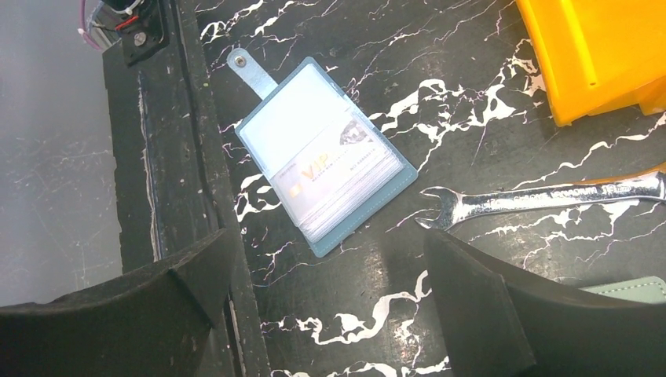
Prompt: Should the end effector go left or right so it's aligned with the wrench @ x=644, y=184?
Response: right

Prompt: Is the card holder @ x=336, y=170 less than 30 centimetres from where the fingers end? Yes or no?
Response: yes

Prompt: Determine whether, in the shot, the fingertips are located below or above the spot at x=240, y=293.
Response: above

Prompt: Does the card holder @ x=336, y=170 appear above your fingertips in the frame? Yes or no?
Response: yes

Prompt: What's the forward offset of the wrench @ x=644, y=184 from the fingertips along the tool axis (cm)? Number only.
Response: 5.1

